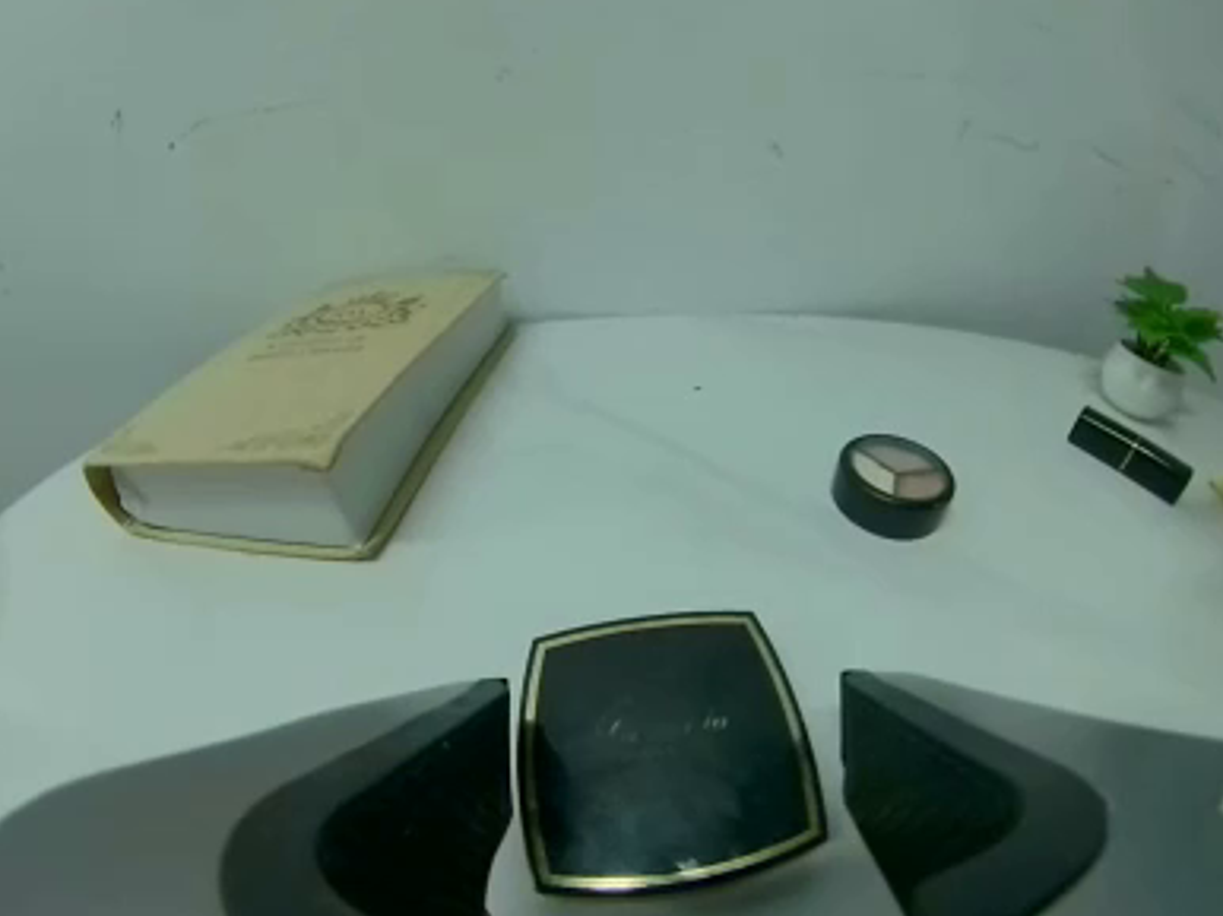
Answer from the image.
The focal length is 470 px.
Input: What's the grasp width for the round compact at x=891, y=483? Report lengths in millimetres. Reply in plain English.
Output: Side to side, the width of the round compact at x=891, y=483 is about 46 millimetres.
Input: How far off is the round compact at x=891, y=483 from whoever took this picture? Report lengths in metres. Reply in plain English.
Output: The round compact at x=891, y=483 lies at roughly 0.181 metres from the camera.
